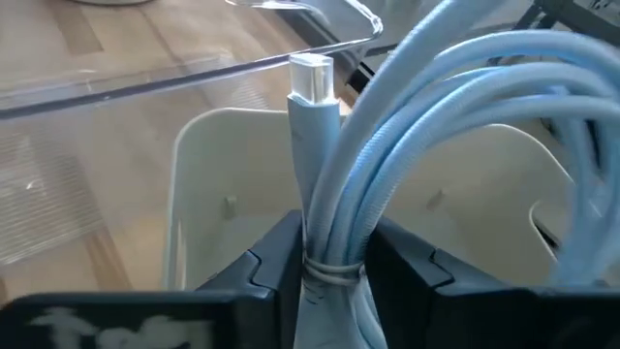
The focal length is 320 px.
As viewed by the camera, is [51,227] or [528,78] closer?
[528,78]

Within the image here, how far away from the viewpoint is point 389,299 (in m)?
0.084

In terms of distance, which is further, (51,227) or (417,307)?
(51,227)

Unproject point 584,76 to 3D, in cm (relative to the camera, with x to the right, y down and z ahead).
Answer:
(7.8, -2.7, 8.8)

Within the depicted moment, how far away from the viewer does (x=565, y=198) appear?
0.557ft

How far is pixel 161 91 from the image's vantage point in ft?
0.775

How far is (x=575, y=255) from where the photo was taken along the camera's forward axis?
0.367ft

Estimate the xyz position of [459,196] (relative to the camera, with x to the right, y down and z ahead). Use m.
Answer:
(0.100, 0.015, 0.208)

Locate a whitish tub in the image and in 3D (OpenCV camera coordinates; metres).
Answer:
[208, 155], at (-0.044, -0.008, 0.141)

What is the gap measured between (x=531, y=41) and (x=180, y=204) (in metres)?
0.131

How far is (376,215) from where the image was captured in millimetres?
86

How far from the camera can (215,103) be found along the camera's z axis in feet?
0.797

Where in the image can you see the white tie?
(325, 274)

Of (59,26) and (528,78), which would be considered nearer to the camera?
(528,78)

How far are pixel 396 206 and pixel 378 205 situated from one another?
13.2cm

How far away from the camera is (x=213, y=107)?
240 mm

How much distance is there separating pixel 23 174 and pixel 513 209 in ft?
0.924

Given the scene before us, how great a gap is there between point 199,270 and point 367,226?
0.369 ft

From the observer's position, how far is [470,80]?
0.082 meters
